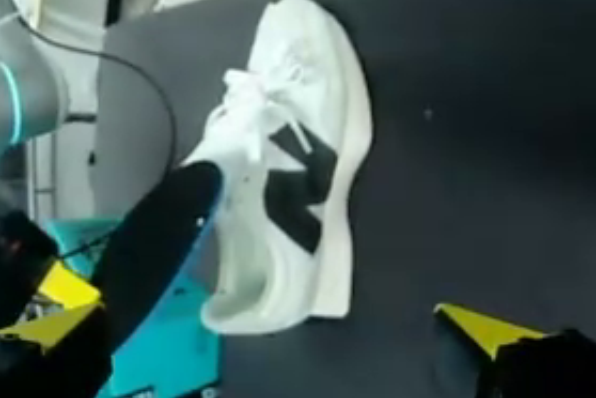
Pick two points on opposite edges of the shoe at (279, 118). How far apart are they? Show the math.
Real span ≈ 27.6 cm
Endpoints: (279, 1), (279, 330)
Apparent span = 330 - 1 = 329 px
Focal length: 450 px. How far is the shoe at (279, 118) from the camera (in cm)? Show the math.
Distance = focal length · real span / apparent span = 450 · 27.6 / 329 = 37.8 cm
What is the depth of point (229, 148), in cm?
34.6
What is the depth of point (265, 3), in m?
0.481
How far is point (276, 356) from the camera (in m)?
0.472
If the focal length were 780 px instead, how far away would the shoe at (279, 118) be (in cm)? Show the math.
Distance = focal length · real span / apparent span = 780 · 27.6 / 329 = 65.4 cm
